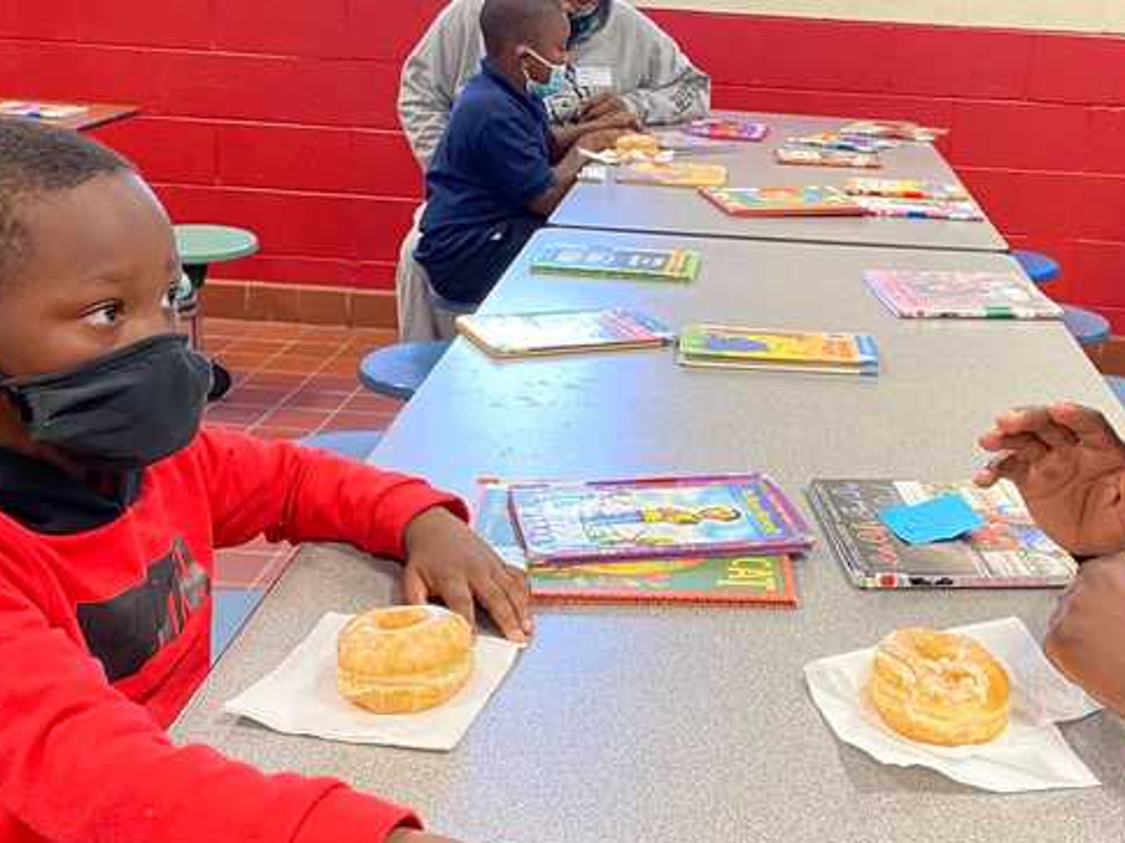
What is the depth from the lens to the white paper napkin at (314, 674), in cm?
119.5
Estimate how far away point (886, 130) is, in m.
4.867
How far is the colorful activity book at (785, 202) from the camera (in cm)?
348.2
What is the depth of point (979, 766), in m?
1.214
